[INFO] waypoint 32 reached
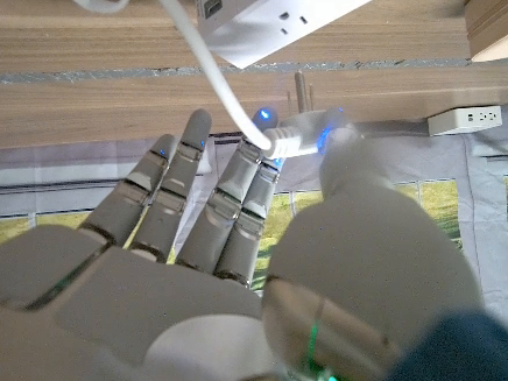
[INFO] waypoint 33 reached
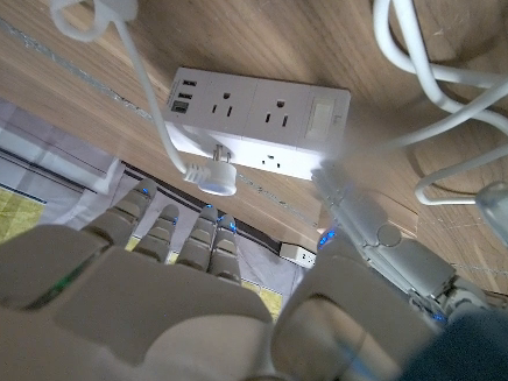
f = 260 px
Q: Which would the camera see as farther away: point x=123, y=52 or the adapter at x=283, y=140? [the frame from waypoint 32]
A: point x=123, y=52
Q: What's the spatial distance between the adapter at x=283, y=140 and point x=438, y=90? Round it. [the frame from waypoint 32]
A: 20in
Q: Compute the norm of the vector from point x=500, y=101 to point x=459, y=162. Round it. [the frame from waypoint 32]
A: 6in
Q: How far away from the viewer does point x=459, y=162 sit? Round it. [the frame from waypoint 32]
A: 29in
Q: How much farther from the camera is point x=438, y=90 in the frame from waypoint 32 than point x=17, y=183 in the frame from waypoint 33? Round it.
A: 4in
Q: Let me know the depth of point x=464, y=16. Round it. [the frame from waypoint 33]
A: 6in
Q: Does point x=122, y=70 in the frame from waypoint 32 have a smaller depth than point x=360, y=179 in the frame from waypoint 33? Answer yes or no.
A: yes
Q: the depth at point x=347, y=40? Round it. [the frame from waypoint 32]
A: 12in
